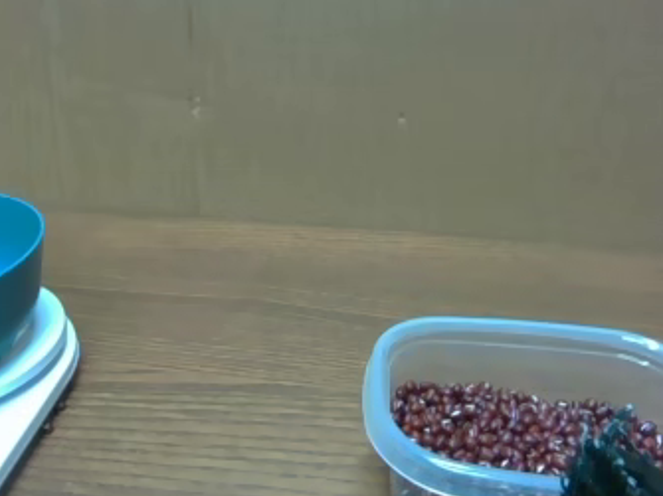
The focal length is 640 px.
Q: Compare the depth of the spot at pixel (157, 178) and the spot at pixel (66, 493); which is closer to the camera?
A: the spot at pixel (66, 493)
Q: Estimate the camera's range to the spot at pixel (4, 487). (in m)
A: 0.319 m
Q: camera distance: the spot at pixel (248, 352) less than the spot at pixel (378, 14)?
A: yes
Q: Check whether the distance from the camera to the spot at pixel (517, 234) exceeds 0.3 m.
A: yes
